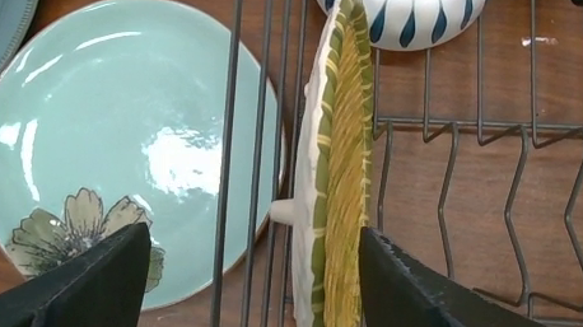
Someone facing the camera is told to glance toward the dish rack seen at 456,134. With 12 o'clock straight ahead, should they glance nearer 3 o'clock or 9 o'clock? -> 9 o'clock
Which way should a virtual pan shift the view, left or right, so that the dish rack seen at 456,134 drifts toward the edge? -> Left
